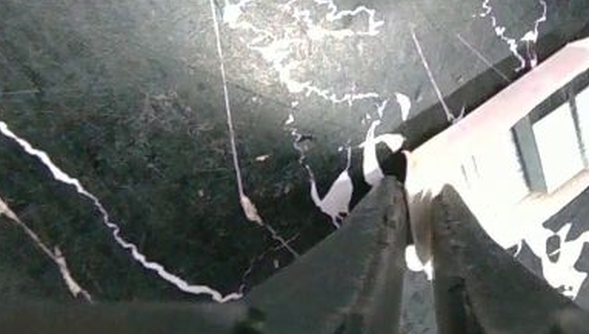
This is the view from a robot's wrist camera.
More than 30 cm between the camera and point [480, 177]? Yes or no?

no

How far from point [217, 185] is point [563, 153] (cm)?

about 7.8 cm

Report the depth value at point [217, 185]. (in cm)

about 13.4 cm

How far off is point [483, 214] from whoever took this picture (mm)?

about 148 mm

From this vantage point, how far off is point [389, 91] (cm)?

about 14.2 cm

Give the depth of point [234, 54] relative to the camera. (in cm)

about 12.6 cm

